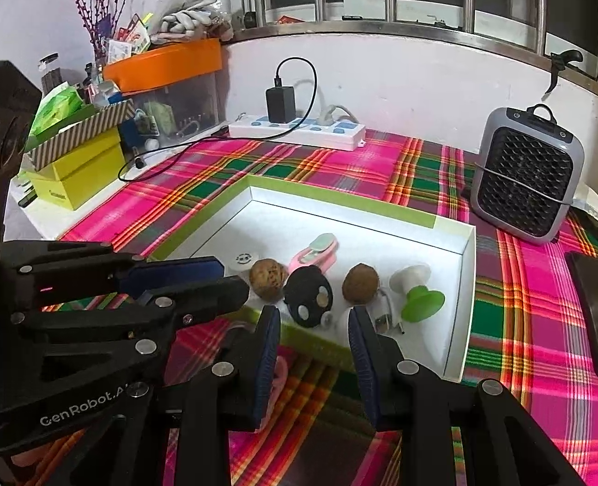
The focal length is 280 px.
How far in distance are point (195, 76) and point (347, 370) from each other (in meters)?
0.577

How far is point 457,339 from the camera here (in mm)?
156

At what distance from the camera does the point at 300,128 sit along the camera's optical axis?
17.66 inches

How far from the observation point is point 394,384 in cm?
7.1

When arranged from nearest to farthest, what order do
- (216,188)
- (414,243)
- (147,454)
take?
(147,454)
(414,243)
(216,188)

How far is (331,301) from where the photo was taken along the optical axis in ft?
0.659

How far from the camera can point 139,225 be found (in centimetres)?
31.2

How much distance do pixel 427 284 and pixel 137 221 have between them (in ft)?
1.087

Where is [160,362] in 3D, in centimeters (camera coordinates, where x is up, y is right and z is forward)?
(-3.7, -4.3, 7.5)

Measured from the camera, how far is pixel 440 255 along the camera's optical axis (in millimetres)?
232

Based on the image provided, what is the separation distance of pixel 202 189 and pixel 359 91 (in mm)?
337

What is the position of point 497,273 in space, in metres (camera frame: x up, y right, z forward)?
(-0.028, 0.181, 0.212)

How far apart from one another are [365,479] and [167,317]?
0.437 feet

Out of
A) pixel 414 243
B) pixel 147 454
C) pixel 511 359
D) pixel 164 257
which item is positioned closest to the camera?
pixel 147 454

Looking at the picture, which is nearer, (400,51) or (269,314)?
(269,314)

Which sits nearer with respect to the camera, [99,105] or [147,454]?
[147,454]

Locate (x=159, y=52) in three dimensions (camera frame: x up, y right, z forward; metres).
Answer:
(0.342, -0.257, 0.380)

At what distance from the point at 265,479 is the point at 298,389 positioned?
0.205 feet

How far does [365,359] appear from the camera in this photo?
8.3cm

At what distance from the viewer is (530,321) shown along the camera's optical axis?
16.8cm

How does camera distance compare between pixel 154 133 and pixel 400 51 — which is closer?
pixel 400 51

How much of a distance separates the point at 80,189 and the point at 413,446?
20.86 inches

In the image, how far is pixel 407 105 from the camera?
0.440 meters
